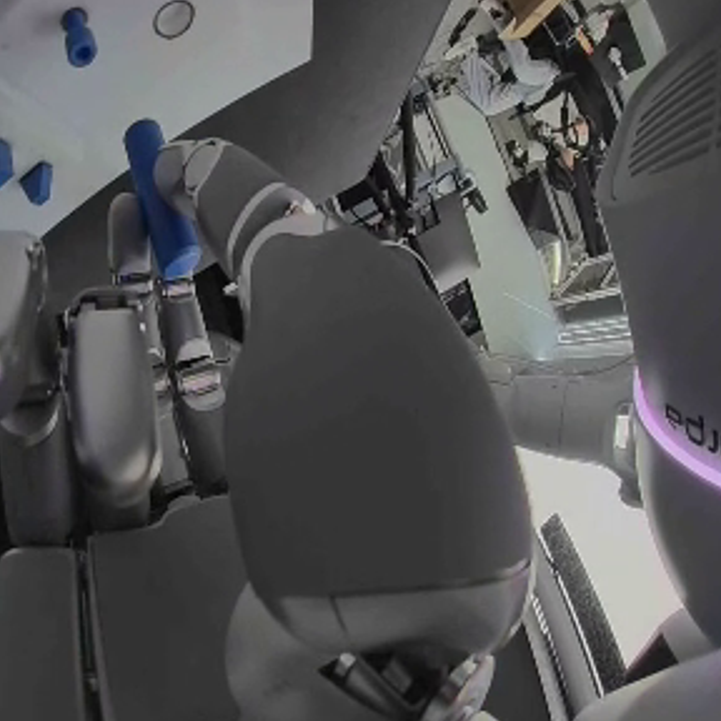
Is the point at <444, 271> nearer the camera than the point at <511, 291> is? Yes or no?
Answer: yes
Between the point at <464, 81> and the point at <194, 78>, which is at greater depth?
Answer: the point at <464, 81>
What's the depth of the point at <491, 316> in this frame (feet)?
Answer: 11 feet
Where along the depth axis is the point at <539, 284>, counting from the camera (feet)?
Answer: 10 feet
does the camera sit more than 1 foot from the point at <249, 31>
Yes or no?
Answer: no
